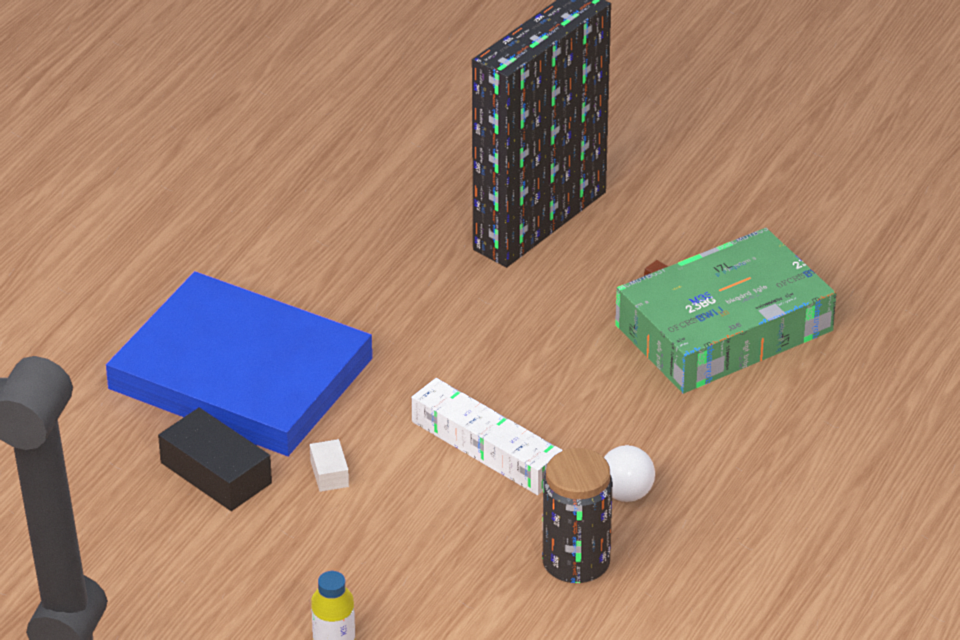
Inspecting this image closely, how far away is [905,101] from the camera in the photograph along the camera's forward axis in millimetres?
4427

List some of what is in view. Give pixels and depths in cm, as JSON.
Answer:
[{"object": "bottle", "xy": [332, 608], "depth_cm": 360.7}, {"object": "box", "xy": [483, 434], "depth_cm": 387.0}]

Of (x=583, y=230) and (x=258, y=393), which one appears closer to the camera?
(x=258, y=393)

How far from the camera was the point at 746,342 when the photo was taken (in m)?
3.992

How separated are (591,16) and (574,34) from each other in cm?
3.5

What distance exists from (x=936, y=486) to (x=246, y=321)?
85.4 centimetres

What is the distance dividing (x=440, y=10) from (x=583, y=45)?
55.1 centimetres

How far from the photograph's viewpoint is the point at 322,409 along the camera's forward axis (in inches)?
155.40

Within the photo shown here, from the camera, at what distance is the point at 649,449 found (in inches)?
153.96

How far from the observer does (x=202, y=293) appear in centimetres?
406.7

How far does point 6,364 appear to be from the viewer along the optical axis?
4.029 metres

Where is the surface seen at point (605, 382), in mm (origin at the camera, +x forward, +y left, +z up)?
(4001, -151, -75)

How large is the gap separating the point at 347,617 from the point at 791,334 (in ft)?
2.404

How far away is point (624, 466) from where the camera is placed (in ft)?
12.471

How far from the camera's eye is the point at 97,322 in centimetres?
408.8

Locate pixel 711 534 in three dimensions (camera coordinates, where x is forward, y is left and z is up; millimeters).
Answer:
(3802, -265, -246)

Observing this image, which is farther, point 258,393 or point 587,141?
point 587,141

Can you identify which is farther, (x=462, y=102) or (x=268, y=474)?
(x=462, y=102)
